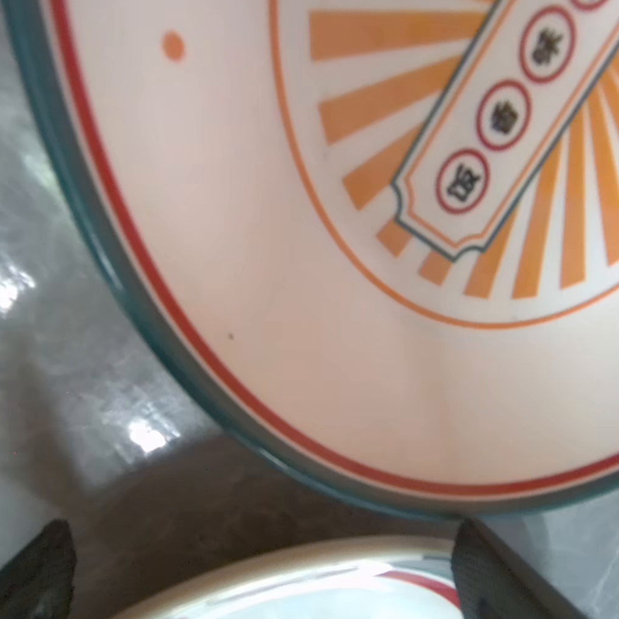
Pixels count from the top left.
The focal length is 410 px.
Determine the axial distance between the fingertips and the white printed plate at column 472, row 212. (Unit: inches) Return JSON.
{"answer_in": 1.1}
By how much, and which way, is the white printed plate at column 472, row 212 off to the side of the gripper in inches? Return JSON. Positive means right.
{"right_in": 1.7}
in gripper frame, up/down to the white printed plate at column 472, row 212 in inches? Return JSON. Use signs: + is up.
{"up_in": 2.6}
